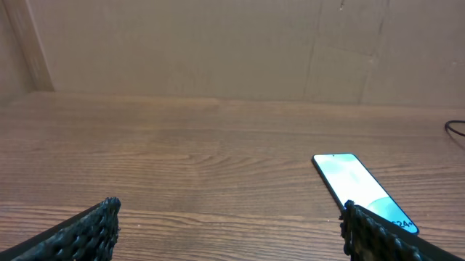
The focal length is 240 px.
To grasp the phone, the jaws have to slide right.
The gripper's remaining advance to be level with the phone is 0.199 m.
